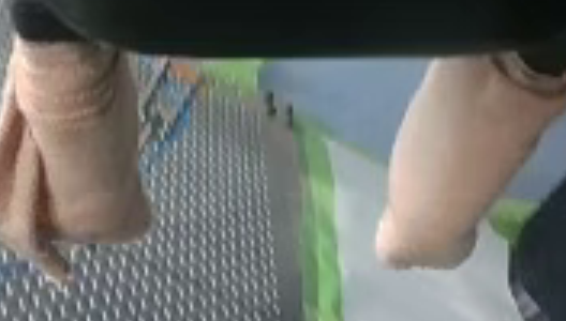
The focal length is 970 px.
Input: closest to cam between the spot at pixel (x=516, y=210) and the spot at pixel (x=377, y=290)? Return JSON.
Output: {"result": "spot at pixel (x=377, y=290)"}
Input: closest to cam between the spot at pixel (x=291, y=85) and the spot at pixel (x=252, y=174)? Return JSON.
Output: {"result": "spot at pixel (x=252, y=174)"}
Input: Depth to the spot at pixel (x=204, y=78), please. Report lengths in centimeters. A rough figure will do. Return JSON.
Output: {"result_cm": 108}
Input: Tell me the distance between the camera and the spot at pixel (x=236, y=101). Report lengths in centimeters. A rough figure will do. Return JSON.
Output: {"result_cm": 108}
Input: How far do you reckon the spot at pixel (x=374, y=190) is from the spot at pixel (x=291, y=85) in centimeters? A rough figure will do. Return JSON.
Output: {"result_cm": 19}
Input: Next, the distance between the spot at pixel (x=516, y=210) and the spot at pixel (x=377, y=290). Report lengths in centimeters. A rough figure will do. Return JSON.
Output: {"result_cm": 38}
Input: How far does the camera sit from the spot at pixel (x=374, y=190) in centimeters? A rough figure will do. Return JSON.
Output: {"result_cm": 109}
